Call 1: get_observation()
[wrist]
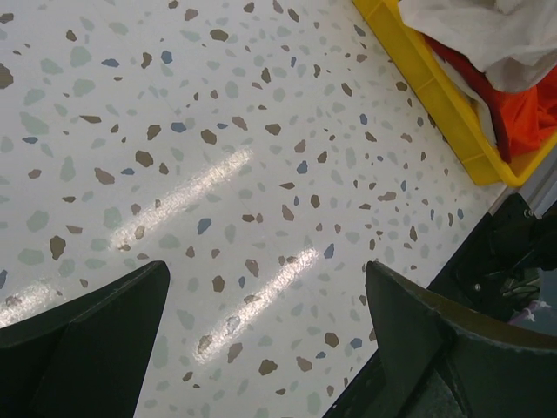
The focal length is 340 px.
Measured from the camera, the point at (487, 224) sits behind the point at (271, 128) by 9.3 cm.
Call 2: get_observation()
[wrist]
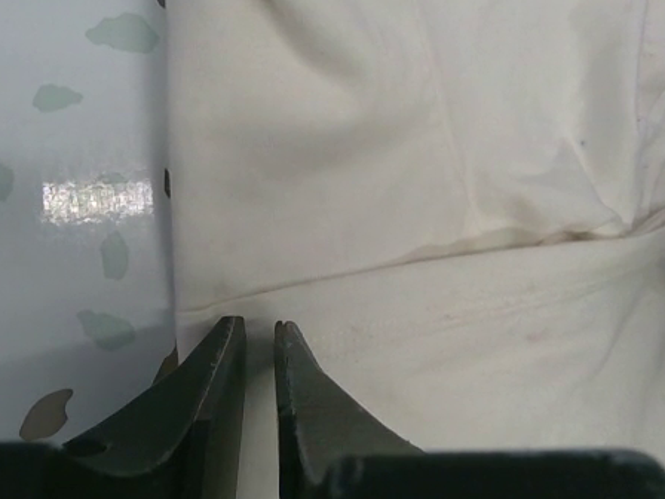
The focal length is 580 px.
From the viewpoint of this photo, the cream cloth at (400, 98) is 16.7 cm away.
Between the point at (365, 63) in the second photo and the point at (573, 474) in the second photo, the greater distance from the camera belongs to the point at (365, 63) in the second photo.
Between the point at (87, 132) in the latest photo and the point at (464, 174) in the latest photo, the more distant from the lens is the point at (464, 174) in the latest photo.
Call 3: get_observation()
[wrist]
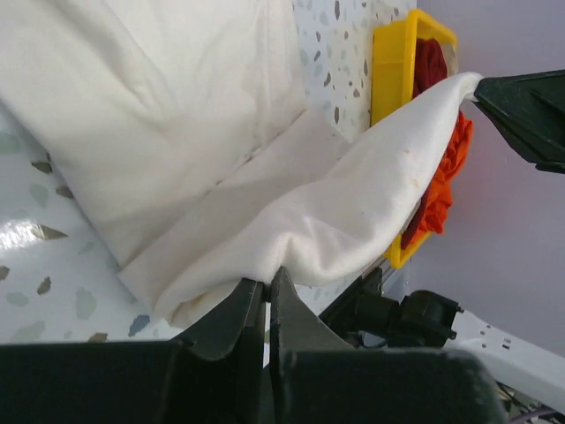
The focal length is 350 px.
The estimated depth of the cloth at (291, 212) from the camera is 15.9 cm.
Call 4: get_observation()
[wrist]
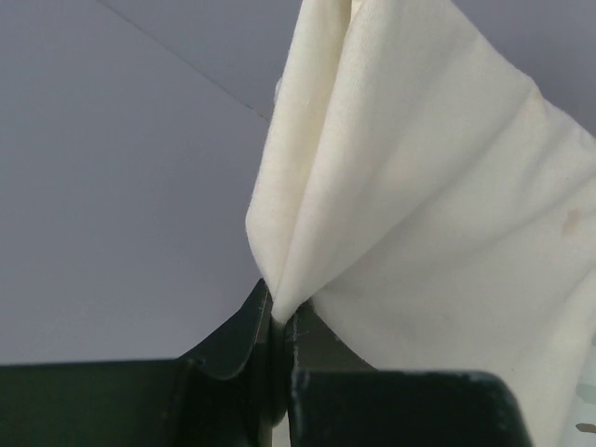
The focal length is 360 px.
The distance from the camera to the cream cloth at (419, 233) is 15.9 cm.
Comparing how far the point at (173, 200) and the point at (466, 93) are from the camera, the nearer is the point at (466, 93).
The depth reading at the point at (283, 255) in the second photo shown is 15.9 cm.
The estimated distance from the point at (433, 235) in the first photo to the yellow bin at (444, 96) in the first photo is 19.0 cm.
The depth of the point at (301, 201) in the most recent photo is 11.1 cm.
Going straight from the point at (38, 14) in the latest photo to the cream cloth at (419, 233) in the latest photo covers 28.5 cm.
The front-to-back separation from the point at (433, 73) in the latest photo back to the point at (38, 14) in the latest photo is 9.8 cm.
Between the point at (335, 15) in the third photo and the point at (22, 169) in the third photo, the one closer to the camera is the point at (22, 169) in the third photo.
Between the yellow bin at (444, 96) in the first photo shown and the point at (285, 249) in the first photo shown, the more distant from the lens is the yellow bin at (444, 96) in the first photo shown.
